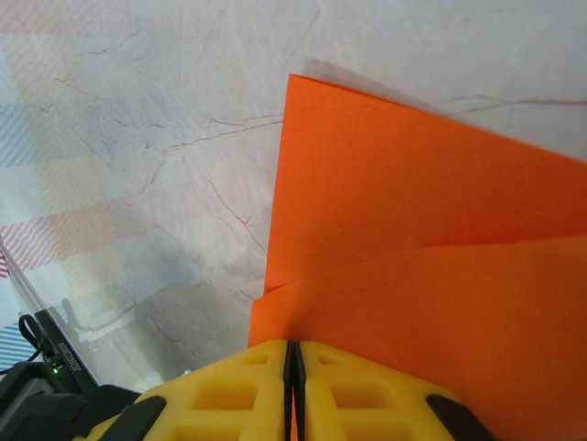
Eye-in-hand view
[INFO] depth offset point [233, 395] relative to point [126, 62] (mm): -41
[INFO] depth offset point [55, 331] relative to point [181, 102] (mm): 278
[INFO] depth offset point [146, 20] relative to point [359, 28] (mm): 40
